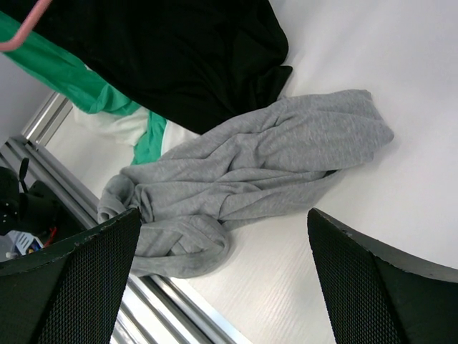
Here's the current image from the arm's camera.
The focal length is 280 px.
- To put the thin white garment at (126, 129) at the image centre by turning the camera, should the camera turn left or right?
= left
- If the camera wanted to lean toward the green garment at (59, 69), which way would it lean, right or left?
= left
